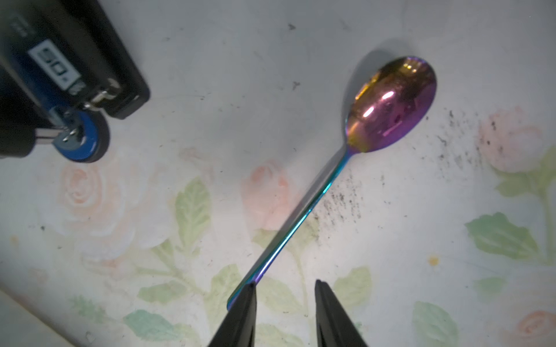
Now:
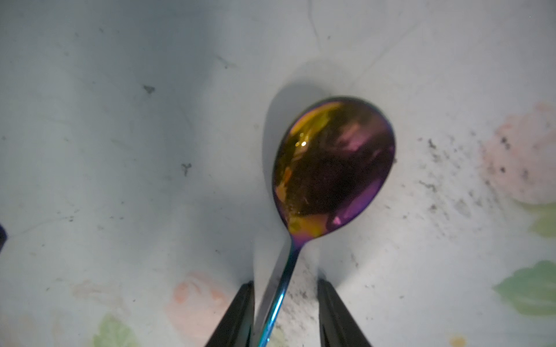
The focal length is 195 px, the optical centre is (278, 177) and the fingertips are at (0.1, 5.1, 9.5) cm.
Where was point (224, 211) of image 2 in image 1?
[309, 122]
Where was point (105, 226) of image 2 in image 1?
[224, 110]
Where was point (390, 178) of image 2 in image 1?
[421, 127]
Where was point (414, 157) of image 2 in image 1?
[439, 119]
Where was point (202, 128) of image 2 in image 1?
[315, 62]
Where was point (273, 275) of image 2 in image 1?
[324, 171]
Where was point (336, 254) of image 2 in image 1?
[372, 172]
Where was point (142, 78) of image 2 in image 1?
[290, 18]
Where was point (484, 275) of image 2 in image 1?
[461, 213]
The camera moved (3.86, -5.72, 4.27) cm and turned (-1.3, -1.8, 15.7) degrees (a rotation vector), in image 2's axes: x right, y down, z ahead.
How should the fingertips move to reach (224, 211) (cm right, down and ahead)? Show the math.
Match in image 1: (309, 122)
Lens distortion: small
Corrected for the turn = (309, 122) rotated by (1.3, 1.8, -15.7) degrees = (299, 110)
Parallax in y = 110 - 211 = -101 px
Pixels from centre = 110 - 177 = -67 px
Depth = (focal length * move down - pixels from centre * move ahead) / parallax = (195 * (-5.72) - (-67) * 4.27) / (-101) = (-1115.4 - (-286.09)) / (-101) = -829.31 / (-101) = 8.2 cm
Right of the camera = (x - centre x) * depth / focal length = (224 - 278) * 8.2 / 195 = -2.3 cm
Down from the camera = (y - centre y) * depth / focal length = (211 - 177) * 8.2 / 195 = 1.4 cm
From the fingertips = (right, down, depth) - fingertips = (-2.3, 1.4, 8.2) - (0.1, 5.1, 9.5) = (-2.4, -3.7, -1.3) cm
Would the fingertips close on that exact spot? no
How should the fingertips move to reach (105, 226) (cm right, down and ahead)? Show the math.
Match in image 1: (224, 110)
Lens distortion: small
Corrected for the turn = (224, 110) rotated by (1.3, 1.8, -15.7) degrees = (213, 122)
Parallax in x = 213 - 105 = 108 px
Pixels from centre = 213 - 278 = -65 px
Depth = (focal length * move right - pixels from centre * move ahead) / parallax = (195 * 3.86 - (-65) * 4.27) / 108 = (752.7 - (-277.55)) / 108 = 1030.25 / 108 = 9.5 cm
Right of the camera ~ -8.5 cm
Down from the camera ~ 2.2 cm
From the fingertips = (right, down, depth) - fingertips = (-8.5, 2.2, 9.5) - (0.1, 5.1, 9.5) = (-8.6, -2.9, 0.0) cm
Would the fingertips close on that exact spot? no
